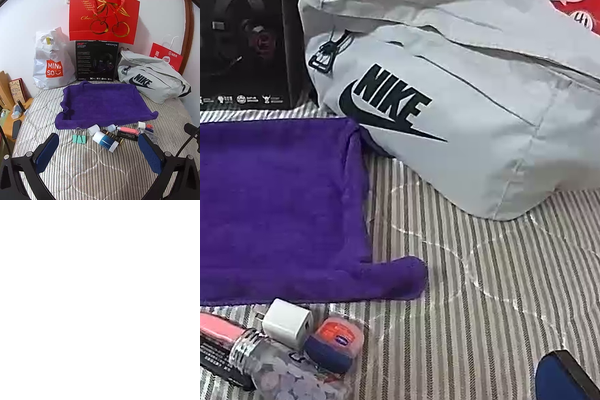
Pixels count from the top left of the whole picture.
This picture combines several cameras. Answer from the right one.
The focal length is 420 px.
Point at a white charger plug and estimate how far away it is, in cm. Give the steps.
Pixel: (288, 323)
Opposite edges: (266, 312), (307, 333)
Apparent size = sqrt((307 - 266)**2 + (333 - 312)**2) = 46 px
Real size ~ 3.3 cm
Depth = focal length * real size / apparent size = 420 * 3.3 / 46 = 30.1 cm
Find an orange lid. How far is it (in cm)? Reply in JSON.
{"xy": [337, 337], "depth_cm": 28.5}
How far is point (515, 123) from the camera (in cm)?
30.3
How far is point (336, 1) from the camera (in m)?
0.37
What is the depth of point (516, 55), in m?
0.29
